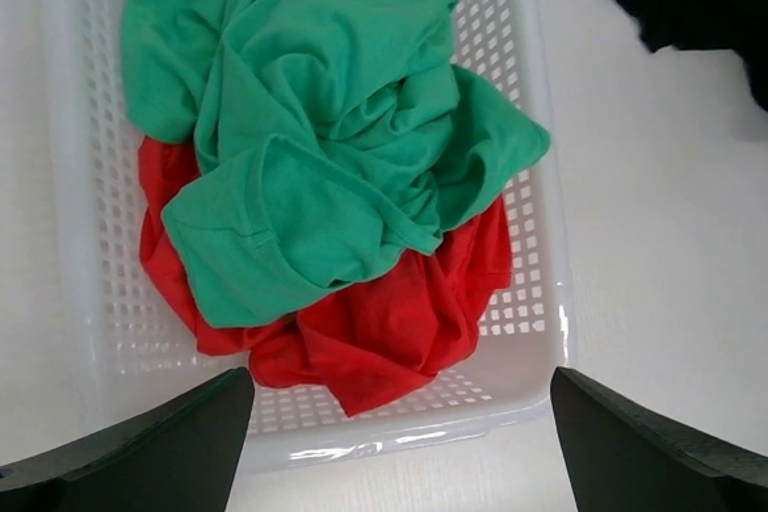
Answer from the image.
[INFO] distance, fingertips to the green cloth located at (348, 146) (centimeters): 16.3
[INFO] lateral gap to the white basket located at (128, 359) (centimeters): left: 15.0
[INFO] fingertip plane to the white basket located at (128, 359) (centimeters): 7.7
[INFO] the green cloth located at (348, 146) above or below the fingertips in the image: above
